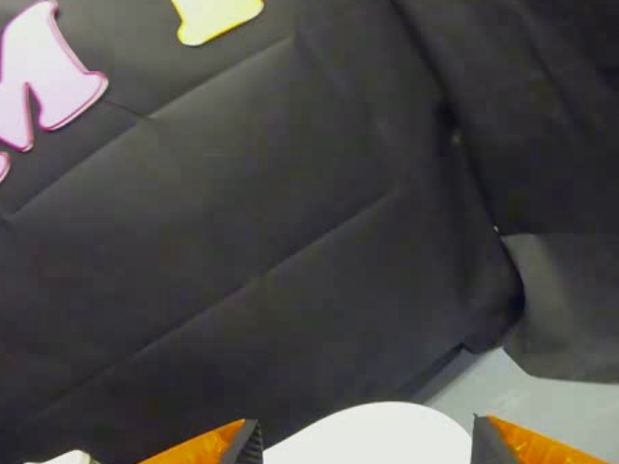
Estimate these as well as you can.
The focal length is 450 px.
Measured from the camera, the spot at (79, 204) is 0.703 meters away.
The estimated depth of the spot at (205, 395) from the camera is 0.790 meters.
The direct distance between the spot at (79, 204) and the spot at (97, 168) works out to 0.076 meters.
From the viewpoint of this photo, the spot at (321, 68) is 0.737 meters away.
